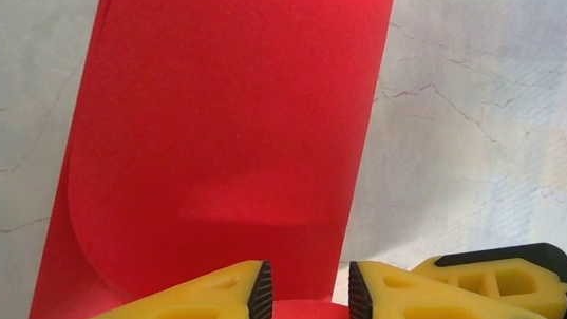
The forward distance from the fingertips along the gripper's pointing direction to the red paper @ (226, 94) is 3.3 centimeters.
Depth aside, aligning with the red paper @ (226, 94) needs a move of 2.2 centimeters left and 3.2 centimeters up.
